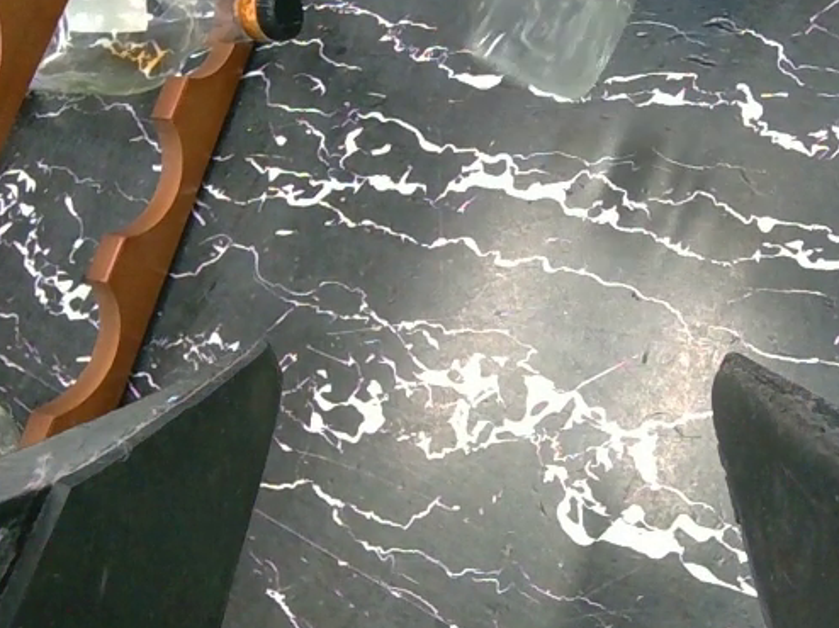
Moving straight along its axis, the tool tip reaches the level of the capped bottle located at (x=118, y=19) after 13 in.
Measured sideways from the fingers, the position of the capped bottle located at (x=118, y=19) is 9 in to the left.
